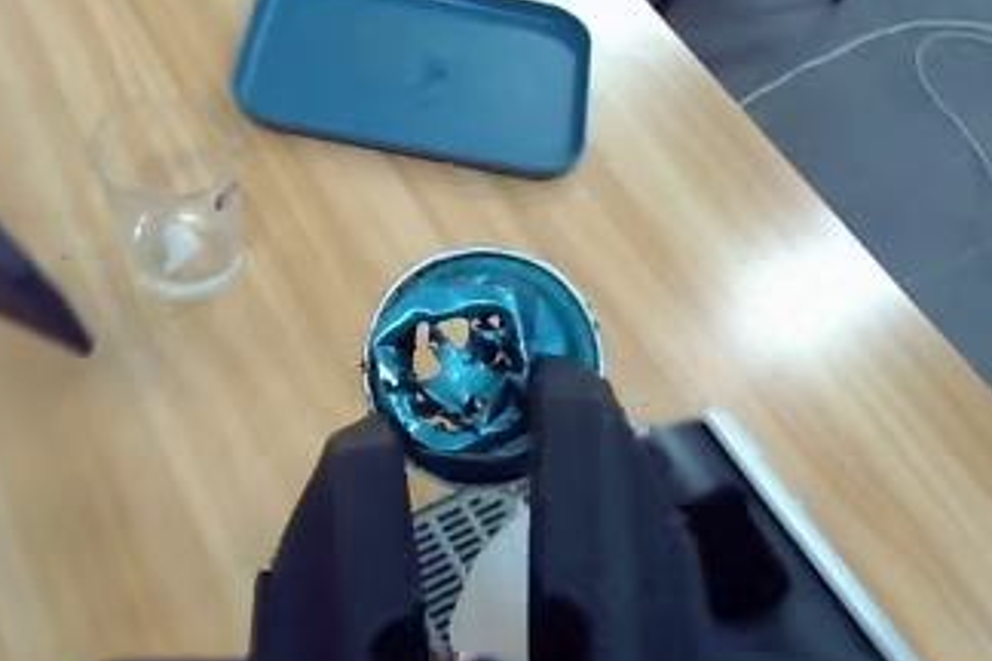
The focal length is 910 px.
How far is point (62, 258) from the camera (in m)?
0.519
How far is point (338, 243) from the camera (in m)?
0.555
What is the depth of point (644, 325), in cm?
56.4
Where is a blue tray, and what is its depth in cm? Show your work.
Position in the image: (375, 56)
Edge pixels: (249, 33), (585, 100)
Size in the image = √((585 - 249)² + (100 - 33)²) = 343 px
True size ≈ 23.6 cm
Depth = focal length · true size / size in the image = 910 · 23.6 / 343 = 62.6 cm
